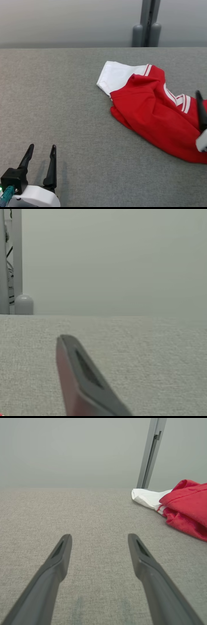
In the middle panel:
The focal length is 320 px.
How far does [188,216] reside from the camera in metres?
0.635

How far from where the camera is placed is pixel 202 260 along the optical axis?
0.686 meters

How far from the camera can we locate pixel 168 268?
0.683 metres

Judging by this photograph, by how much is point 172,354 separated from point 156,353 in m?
0.014

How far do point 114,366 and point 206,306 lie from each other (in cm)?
48.5

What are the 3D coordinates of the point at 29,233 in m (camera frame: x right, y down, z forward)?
(-0.135, -0.153, 0.595)

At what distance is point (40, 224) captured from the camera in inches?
23.23

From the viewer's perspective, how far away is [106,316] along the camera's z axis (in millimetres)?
388

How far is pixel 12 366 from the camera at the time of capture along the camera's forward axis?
277 mm

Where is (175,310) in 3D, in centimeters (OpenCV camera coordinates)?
(13.9, -0.4, 73.9)

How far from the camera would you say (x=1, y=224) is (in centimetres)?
57.2

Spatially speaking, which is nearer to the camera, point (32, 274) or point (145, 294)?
point (32, 274)

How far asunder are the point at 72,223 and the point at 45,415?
0.441 m

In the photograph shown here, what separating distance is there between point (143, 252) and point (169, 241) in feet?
0.156

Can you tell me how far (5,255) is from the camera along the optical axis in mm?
609

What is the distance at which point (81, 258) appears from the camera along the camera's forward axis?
2.104 ft

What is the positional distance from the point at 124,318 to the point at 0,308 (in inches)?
13.96

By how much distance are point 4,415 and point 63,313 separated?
0.482 meters

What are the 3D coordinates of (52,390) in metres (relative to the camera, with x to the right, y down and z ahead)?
(-0.040, 0.063, 0.258)
